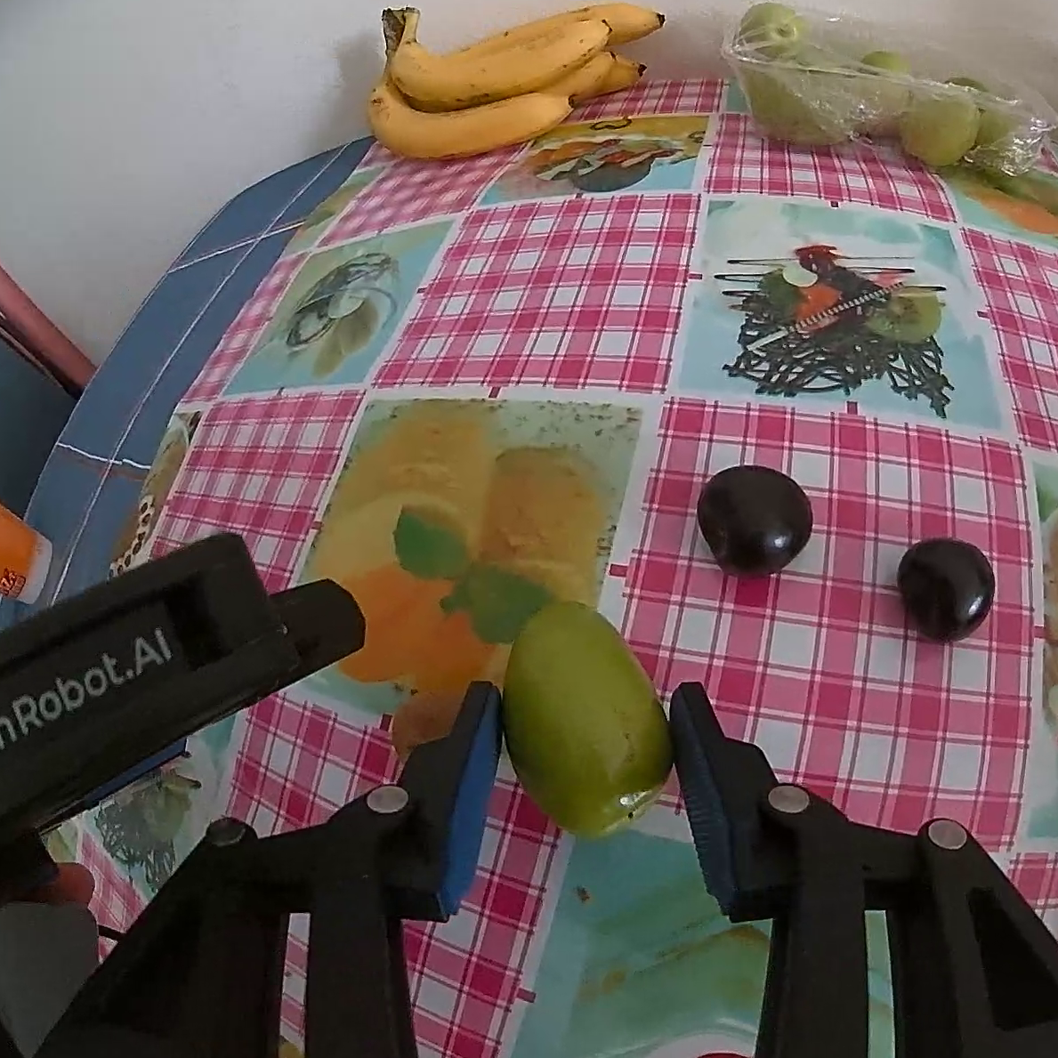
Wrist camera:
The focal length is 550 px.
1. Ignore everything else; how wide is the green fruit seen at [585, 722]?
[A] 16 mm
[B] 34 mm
[B] 34 mm
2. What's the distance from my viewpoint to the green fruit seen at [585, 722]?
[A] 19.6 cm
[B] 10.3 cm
[B] 10.3 cm
